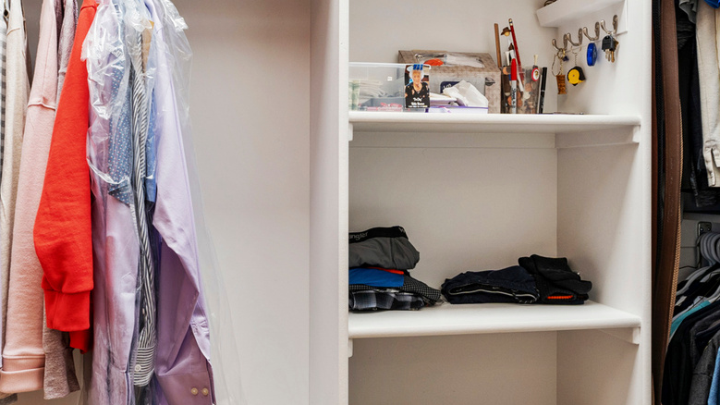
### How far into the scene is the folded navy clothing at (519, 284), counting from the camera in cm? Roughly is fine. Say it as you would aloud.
two hundred nineteen centimetres

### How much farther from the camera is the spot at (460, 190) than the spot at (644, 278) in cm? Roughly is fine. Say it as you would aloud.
thirty-two centimetres

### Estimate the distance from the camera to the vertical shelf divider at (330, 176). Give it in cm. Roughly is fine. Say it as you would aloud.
two hundred centimetres

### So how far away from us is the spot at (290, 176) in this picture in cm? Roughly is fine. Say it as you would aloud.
two hundred twenty-seven centimetres

